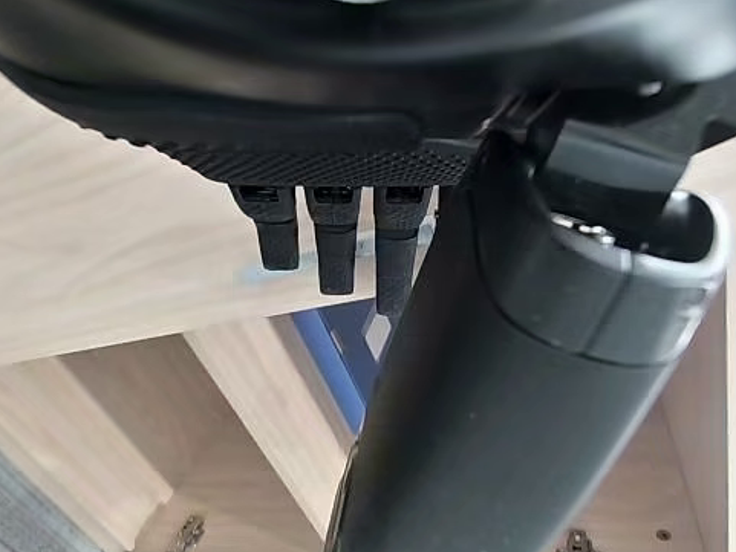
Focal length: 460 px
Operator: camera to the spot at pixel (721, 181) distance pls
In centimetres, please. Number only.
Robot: 19.2
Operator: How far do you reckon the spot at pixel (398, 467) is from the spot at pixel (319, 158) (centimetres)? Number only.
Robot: 5.7
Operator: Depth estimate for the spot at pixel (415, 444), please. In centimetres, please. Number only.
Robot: 6.4
